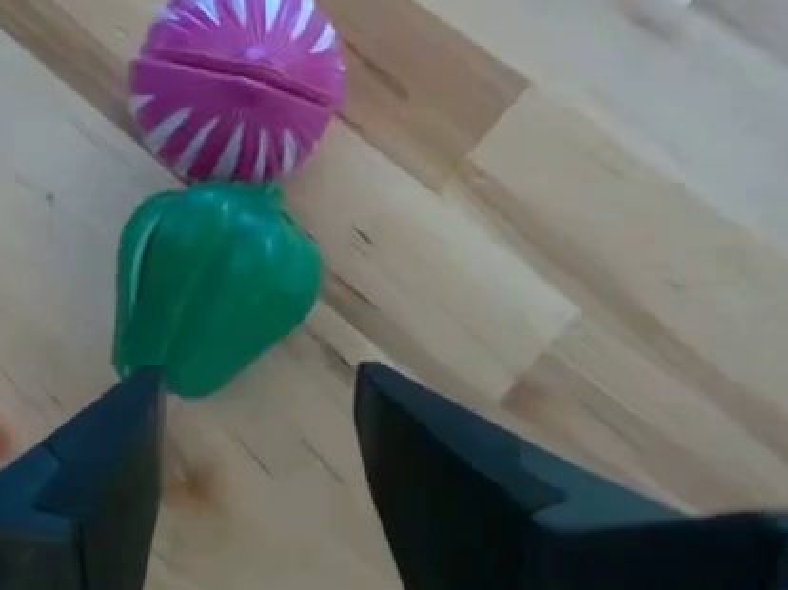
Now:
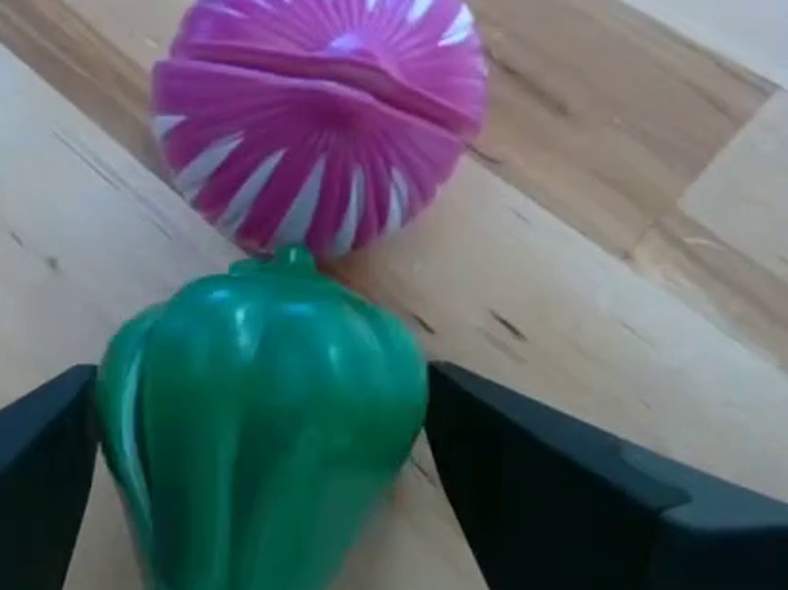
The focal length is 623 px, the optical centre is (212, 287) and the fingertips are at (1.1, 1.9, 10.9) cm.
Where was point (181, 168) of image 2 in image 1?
[150, 131]
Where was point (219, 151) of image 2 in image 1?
[176, 119]
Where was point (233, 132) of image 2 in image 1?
[184, 107]
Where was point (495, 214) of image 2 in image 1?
[355, 159]
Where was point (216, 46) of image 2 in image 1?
[171, 51]
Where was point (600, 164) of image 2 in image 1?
[421, 128]
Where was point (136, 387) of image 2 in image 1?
[143, 249]
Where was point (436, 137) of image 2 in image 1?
[313, 111]
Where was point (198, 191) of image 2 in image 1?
[161, 146]
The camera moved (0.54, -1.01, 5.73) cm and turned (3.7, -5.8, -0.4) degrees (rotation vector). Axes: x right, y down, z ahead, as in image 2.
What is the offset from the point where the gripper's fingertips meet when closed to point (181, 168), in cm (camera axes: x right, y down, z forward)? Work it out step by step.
Match in image 1: (150, 131)
Lens distortion: small
Without the rotation = (150, 131) rotated by (-3.7, 5.8, 0.4) degrees = (215, 174)
Shift in x = 215 - 181 = 34 px
Pixels from centre = 215 - 212 = 3 px
Depth = (focal length * move right - pixels from centre * move ahead) / shift = (623 * 0.54 - 3 * 5.73) / 34 = (336.42 - 17.19) / 34 = 319.23 / 34 = 9.4 cm
Right of the camera = (x - centre x) * depth / focal length = (181 - 212) * 9.4 / 623 = -0.5 cm
Down from the camera = (y - centre y) * depth / focal length = (168 - 287) * 9.4 / 623 = -1.8 cm
Offset = (right, down, depth) - fingertips = (-0.5, -1.8, 9.4) - (1.1, 1.9, 10.9) = (-1.6, -3.7, -1.5) cm
Would the fingertips close on that exact spot? no
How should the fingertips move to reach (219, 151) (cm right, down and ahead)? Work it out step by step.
Match in image 1: (176, 119)
Lens distortion: small
Without the rotation = (176, 119) rotated by (-3.7, 5.8, 0.4) degrees = (240, 162)
Shift in x = 240 - 219 = 21 px
Pixels from centre = 240 - 212 = 28 px
Depth = (focal length * move right - pixels from centre * move ahead) / shift = (623 * 0.54 - 28 * 5.73) / 21 = (336.42 - 160.44) / 21 = 175.98 / 21 = 8.4 cm
Right of the camera = (x - centre x) * depth / focal length = (219 - 212) * 8.4 / 623 = 0.1 cm
Down from the camera = (y - centre y) * depth / focal length = (151 - 287) * 8.4 / 623 = -1.8 cm
Offset = (right, down, depth) - fingertips = (0.1, -1.8, 8.4) - (1.1, 1.9, 10.9) = (-1.0, -3.7, -2.5) cm
Would the fingertips close on that exact spot? no
